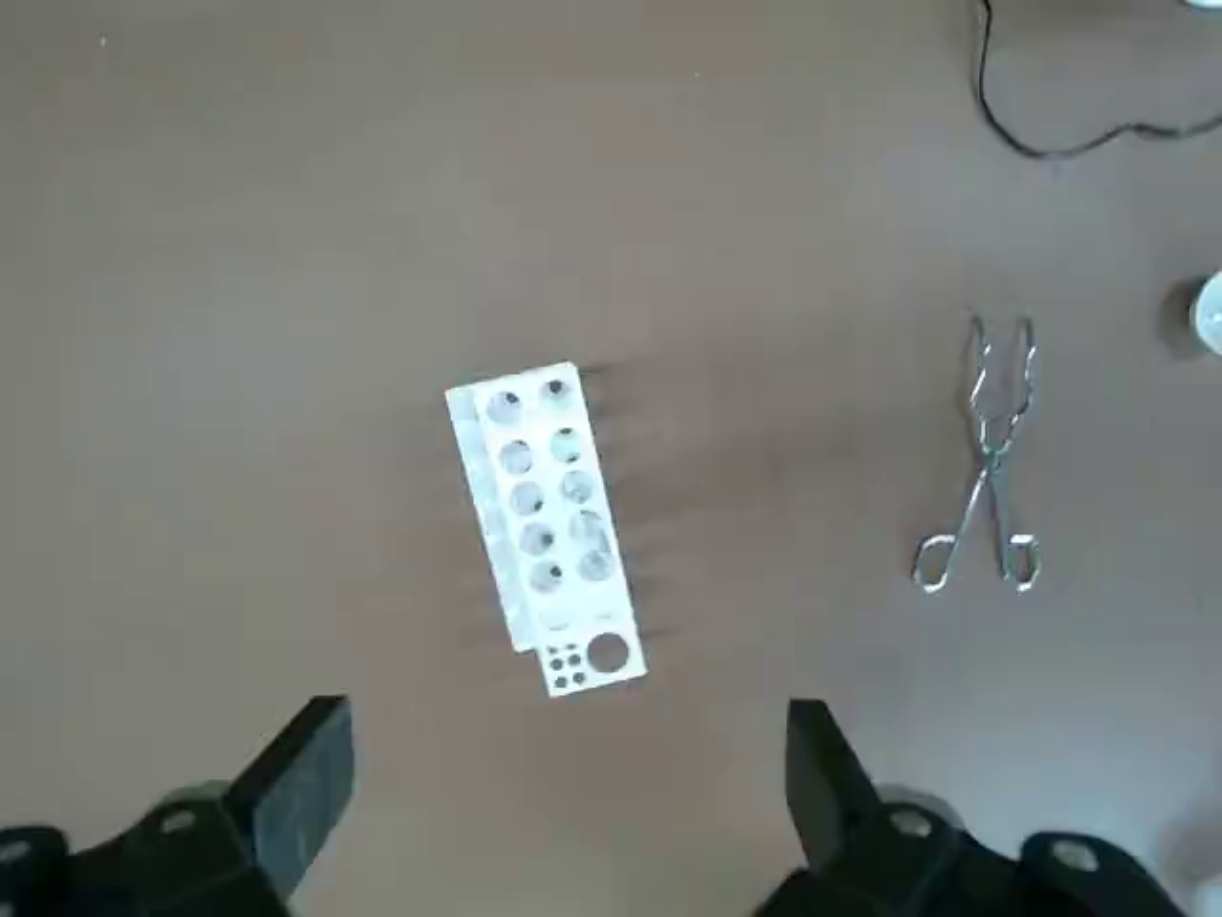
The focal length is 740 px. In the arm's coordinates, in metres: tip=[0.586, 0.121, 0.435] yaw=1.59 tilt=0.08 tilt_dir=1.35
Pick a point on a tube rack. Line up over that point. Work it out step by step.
Tube rack: pixel (543, 528)
Going straight down, the gripper lands at: (568, 471)
Error right in the picture ~ -0.018 m
Error up in the picture ~ -0.039 m
Picture right, in the arm's axes = (cos(yaw), sin(yaw)) = (cos(1.59), sin(1.59)) = (-0.019, 1.000)
Picture up, in the arm's axes = (-sin(yaw), cos(yaw)) = (-1.000, -0.019)
Move = error right * picture right + error up * picture up = -0.018 * (-0.019, 1.000) + (-0.039) * (-1.000, -0.019) = (0.039, -0.017) m
New position = tip + move = (0.586, 0.121) + (0.039, -0.017) = (0.625, 0.104) m
Length of the move = sqrt(0.039**2 + (-0.017)**2) = 0.043 m
Lined up already (within 0.02 m)? 0.043 >= 0.02, so no
